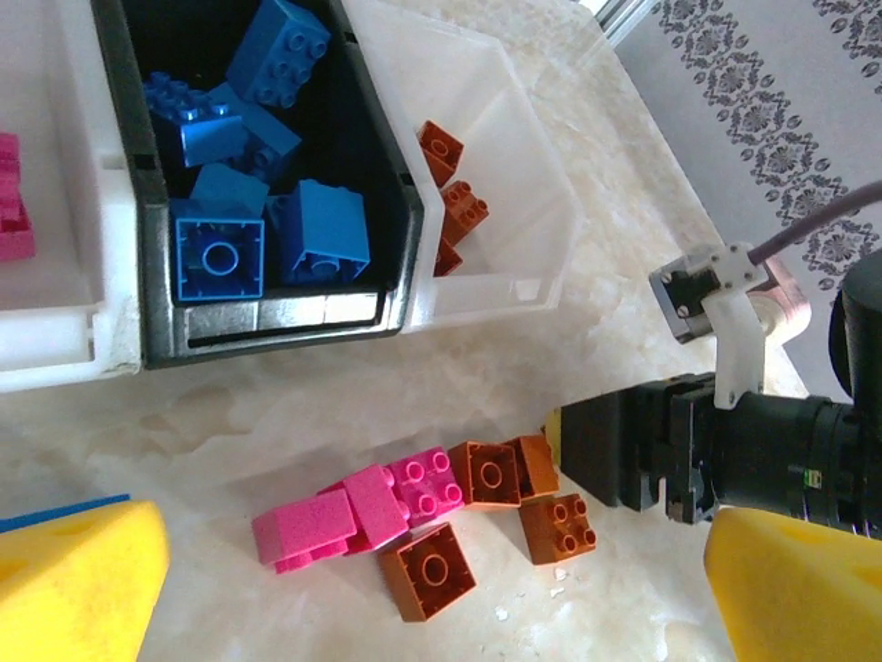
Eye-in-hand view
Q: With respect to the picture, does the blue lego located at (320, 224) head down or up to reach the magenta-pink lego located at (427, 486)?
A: down
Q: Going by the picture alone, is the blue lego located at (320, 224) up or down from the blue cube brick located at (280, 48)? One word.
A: down
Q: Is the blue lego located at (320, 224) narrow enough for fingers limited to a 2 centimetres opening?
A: Nope.
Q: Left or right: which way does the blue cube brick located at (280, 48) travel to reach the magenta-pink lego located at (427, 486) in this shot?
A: right
